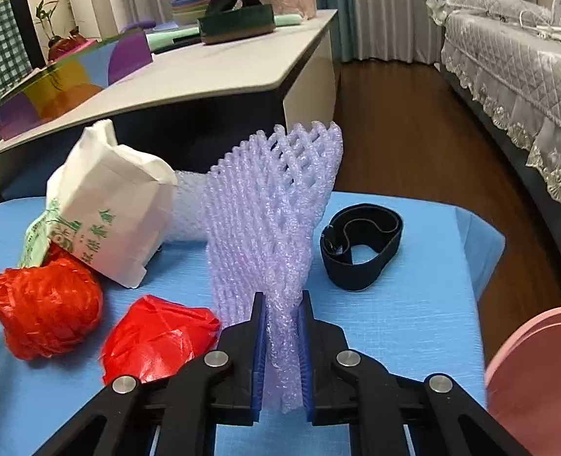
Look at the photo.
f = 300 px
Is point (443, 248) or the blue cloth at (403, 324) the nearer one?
the blue cloth at (403, 324)
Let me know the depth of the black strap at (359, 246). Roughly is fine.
207 mm
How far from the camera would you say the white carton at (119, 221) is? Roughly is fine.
181 mm
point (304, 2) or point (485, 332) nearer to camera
point (485, 332)
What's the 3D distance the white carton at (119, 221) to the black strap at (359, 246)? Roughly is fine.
166 mm
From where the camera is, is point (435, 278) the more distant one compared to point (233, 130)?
no
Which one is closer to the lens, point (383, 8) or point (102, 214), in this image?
point (102, 214)
